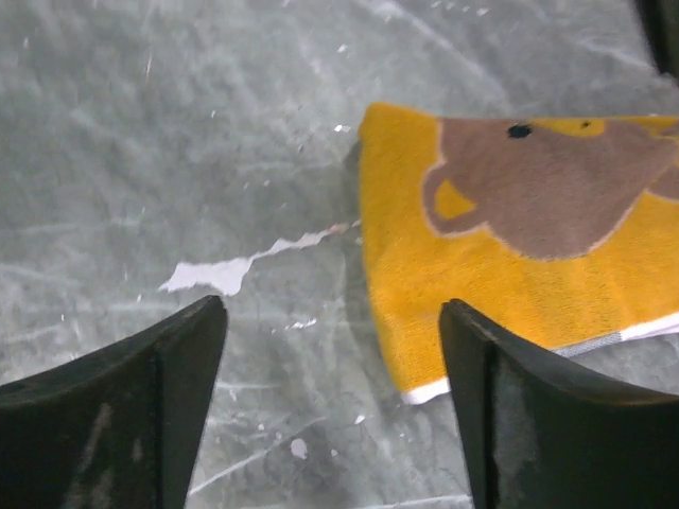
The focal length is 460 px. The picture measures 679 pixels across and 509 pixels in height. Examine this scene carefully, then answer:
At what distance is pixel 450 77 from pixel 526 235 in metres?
0.102

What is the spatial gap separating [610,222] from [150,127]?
231 mm

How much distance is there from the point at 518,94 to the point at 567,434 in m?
0.247

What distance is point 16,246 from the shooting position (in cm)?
18.5

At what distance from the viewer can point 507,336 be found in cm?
10.4

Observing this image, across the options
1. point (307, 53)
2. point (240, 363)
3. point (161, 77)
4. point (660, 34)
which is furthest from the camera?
point (307, 53)

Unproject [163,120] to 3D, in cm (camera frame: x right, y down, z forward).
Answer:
(-8.0, -6.1, 21.1)

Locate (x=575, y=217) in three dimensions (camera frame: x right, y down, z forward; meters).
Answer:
(0.118, -0.018, 0.227)

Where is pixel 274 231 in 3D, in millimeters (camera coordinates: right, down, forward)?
(-30, -11, 212)

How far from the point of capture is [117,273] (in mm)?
192

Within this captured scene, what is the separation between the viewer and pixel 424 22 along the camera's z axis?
0.857ft

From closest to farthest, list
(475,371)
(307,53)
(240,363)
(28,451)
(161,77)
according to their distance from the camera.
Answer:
1. (28,451)
2. (475,371)
3. (240,363)
4. (161,77)
5. (307,53)

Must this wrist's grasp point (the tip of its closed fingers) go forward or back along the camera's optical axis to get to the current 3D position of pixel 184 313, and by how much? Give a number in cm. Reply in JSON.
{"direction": "back", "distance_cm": 2.3}

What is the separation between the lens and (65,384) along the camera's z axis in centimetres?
7.9

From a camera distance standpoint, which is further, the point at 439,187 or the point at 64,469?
the point at 439,187

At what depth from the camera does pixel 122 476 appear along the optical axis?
0.085m

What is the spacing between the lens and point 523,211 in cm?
21.9

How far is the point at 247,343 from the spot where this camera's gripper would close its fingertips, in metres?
0.064

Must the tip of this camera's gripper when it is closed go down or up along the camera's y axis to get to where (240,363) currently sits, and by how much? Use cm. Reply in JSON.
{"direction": "down", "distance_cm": 2.8}

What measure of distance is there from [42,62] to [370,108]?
14.7 cm

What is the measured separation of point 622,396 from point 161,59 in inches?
8.92

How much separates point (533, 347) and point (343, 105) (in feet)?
0.566

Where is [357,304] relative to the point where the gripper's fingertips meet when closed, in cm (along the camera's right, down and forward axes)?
(1.1, 0.5, 6.4)

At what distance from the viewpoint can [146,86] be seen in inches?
8.39

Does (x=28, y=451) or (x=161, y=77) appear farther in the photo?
(x=161, y=77)

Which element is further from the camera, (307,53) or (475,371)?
(307,53)

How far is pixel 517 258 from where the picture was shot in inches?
8.55
